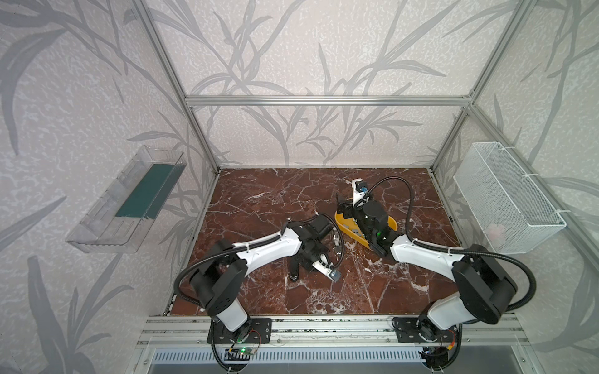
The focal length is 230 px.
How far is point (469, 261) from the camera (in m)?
0.497
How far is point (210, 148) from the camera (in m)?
1.158
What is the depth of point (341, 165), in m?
1.262
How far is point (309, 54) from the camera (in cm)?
84.7
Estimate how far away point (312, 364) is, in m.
0.707
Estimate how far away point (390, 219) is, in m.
0.963
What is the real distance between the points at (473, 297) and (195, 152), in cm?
115.8
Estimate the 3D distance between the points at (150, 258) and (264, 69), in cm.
80.0
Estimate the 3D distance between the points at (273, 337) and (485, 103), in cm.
117.3
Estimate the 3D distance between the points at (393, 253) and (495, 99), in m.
0.736
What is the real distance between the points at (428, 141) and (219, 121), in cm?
102.7
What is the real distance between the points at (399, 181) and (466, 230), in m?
0.593
